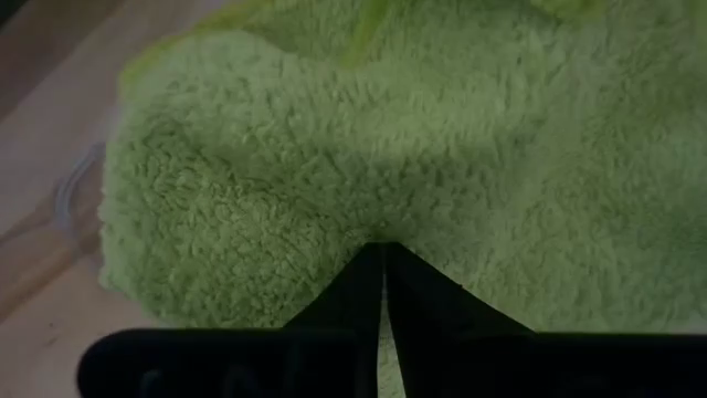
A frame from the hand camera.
Q: Before grasping the light lime green towel at pixel x=330, y=166, does the gripper need to go left?
A: Yep
Q: Hand frame: the light lime green towel at pixel x=330, y=166's up/down offset from the tool axis, in centimeters? Round it.
A: Up 3cm
